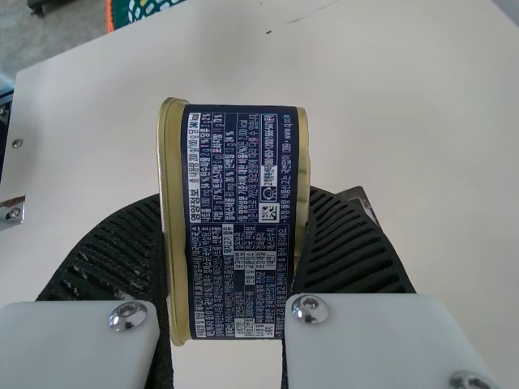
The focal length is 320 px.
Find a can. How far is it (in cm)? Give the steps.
Position in the image: (241, 234)
Edges: (233, 105), (233, 339)
Apparent size = 339 - 105 = 234 px
Real size ≈ 7.8 cm
Distance from the camera = focal length · real size / apparent size = 320 · 7.8 / 234 = 10.7 cm
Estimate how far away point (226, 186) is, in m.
0.10
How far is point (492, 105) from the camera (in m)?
0.29
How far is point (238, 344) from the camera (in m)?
0.26
